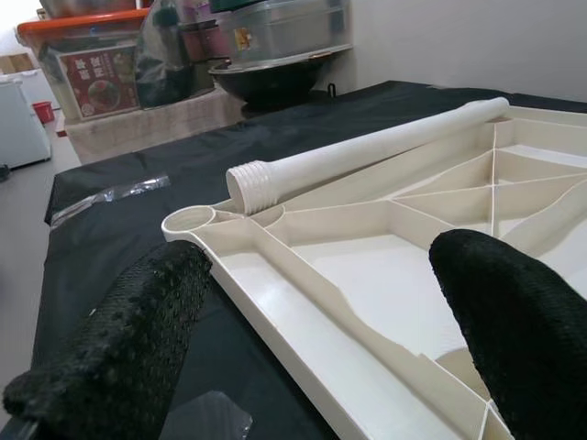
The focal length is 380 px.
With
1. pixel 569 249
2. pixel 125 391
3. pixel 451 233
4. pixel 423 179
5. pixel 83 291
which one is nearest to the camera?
pixel 125 391

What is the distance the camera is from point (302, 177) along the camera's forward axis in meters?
0.360

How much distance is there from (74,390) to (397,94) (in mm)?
832

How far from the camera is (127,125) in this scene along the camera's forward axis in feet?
3.653

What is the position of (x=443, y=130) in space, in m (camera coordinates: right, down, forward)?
(0.177, -0.108, 0.435)

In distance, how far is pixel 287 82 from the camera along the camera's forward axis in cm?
96.8

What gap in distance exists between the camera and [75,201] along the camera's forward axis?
0.530 meters

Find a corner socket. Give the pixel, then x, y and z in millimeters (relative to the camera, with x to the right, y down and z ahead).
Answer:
(189, 220), at (-102, -2, 365)

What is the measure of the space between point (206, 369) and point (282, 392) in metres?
0.053

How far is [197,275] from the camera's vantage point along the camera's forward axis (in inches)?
3.73

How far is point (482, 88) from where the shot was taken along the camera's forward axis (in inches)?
29.02

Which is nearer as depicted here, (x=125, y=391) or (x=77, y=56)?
(x=125, y=391)

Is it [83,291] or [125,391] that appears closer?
[125,391]

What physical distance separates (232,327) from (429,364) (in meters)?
0.137

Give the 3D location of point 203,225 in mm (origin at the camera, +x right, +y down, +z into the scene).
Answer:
(-81, 3, 336)

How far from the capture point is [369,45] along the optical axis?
3.113 ft

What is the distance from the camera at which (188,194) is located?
1.569 ft

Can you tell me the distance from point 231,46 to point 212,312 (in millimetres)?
959
